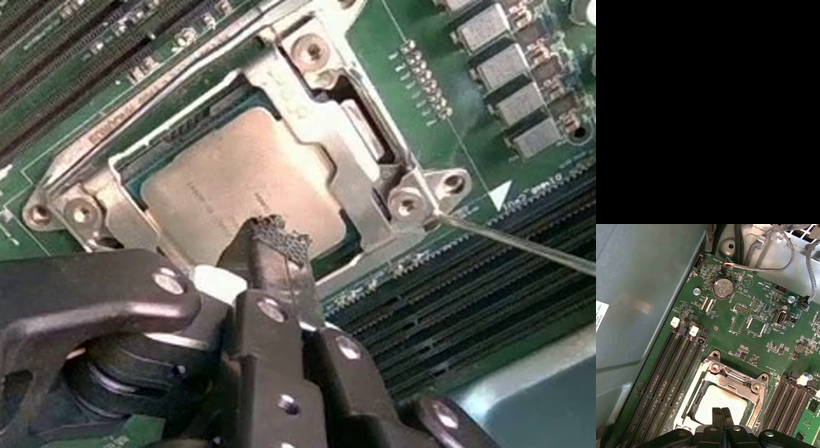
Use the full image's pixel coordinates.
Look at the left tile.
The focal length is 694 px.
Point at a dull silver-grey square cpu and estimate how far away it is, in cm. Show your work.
Position in the image: (206, 181)
Edge pixels: (179, 249), (328, 156)
Apparent size = sqrt((328 - 179)^2 + (249 - 156)^2) = 176 px
True size: about 4.5 cm
Distance = focal length * true size / apparent size = 694 * 4.5 / 176 = 17.7 cm
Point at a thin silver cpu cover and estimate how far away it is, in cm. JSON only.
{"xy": [350, 126], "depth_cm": 16.5}
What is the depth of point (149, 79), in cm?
16.6
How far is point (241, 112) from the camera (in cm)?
16.2
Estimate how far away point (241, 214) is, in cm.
17.6
